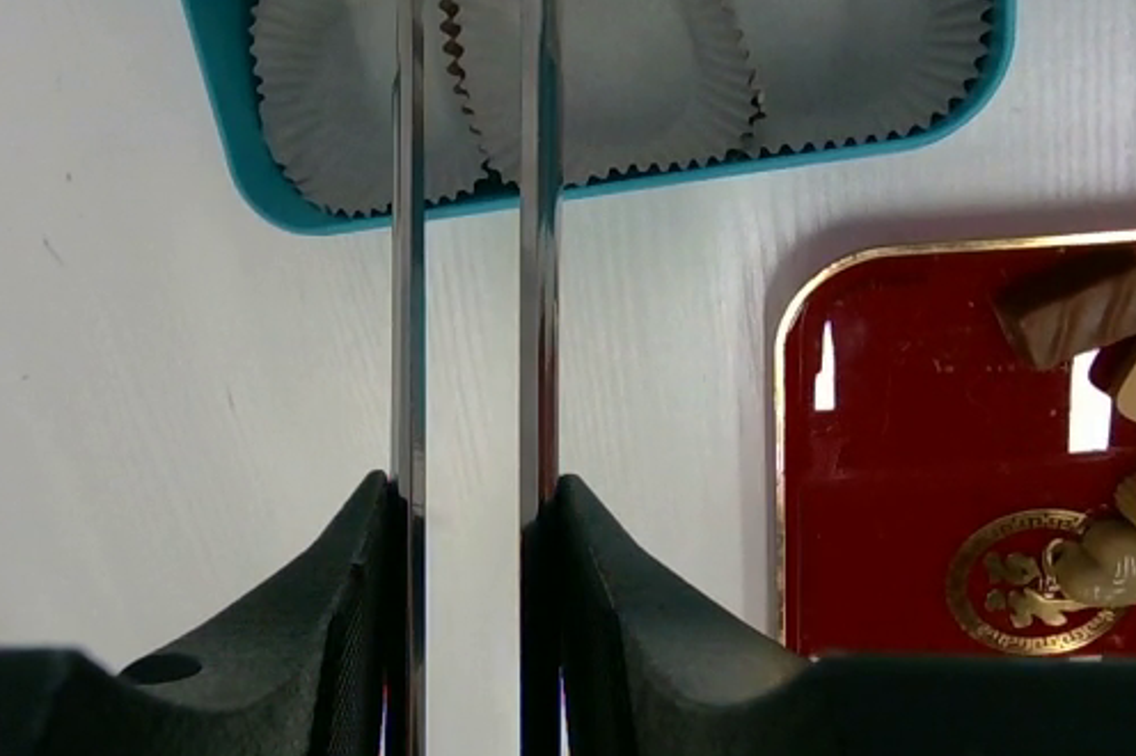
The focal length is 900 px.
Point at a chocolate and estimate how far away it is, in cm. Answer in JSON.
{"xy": [1084, 303], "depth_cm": 23.6}
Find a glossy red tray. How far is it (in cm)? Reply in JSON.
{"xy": [937, 461], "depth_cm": 27.7}
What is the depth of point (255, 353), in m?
0.316
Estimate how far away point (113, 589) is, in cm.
37.7
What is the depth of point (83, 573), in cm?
37.6
